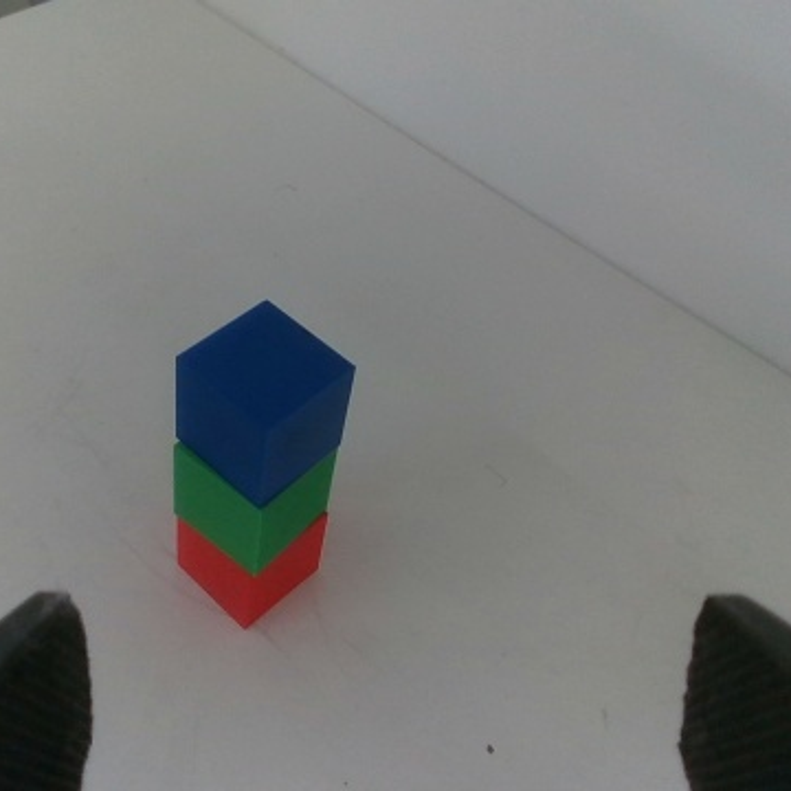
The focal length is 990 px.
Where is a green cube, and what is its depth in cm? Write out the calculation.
Location: (249, 530)
Opposite edges: (175, 507), (320, 515)
Size in pixels = sqrt((320 - 175)**2 + (515 - 507)**2) = 145 px
Physical size ~ 6.5 cm
Distance from the camera = focal length * physical size / size in pixels = 990 * 6.5 / 145 = 44.4 cm
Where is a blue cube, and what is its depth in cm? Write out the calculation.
Location: (264, 381)
Opposite edges: (206, 460), (315, 337)
Size in pixels = sqrt((315 - 206)**2 + (460 - 337)**2) = 164 px
Physical size ~ 6.8 cm
Distance from the camera = focal length * physical size / size in pixels = 990 * 6.8 / 164 = 41.0 cm
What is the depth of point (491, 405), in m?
0.582
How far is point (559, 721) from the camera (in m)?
0.469
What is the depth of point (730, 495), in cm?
57.0
